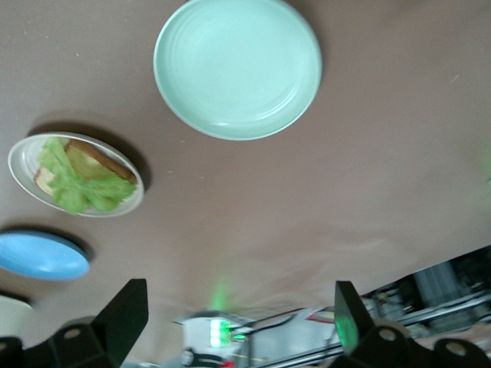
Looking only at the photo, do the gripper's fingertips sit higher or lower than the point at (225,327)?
higher
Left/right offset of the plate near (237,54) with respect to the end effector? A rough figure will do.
22 millimetres left
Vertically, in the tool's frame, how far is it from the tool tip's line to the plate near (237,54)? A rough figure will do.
174 millimetres up
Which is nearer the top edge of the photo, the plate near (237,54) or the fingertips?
the plate near (237,54)
